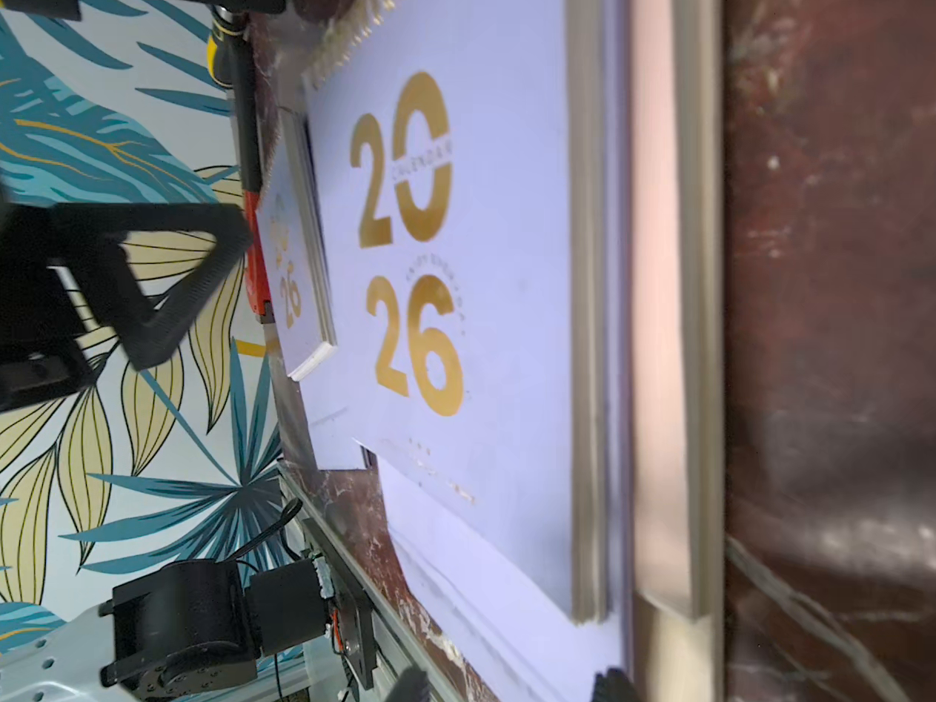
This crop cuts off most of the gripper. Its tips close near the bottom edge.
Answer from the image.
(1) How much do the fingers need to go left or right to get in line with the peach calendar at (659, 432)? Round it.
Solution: right: 0.03 m
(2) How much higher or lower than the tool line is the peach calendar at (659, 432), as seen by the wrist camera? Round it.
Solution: up: 0.04 m
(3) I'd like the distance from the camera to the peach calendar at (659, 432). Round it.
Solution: ~0.09 m
